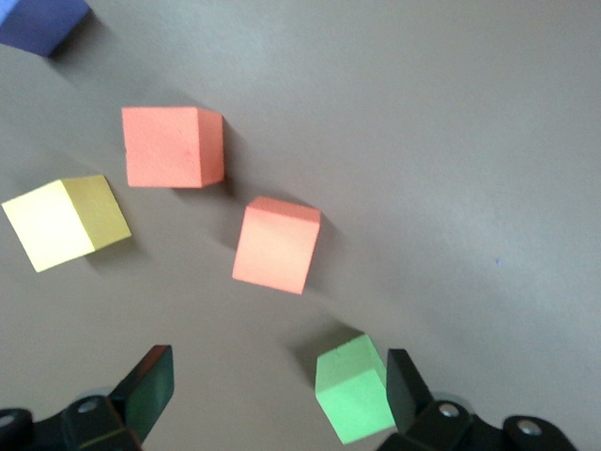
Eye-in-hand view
Prompt: With a horizontal ruler's zero at the left edge of the photo, which has the larger reading, the orange block near (278,235) or the yellow block near (66,220)?
Response: the orange block

Prompt: If you nudge a selection box from the yellow block near (66,220) to the orange block near (278,235) on this image using arrow keys, do you press right or left?
Response: right

Prompt: If the screen darkens row by row starting at the top, which of the purple-blue block near (34,25) or the green block near (351,370) goes dark first?
Response: the purple-blue block

Prompt: If you read the photo like a line of English text, does the purple-blue block near (34,25) come before or after the middle?
Response: before

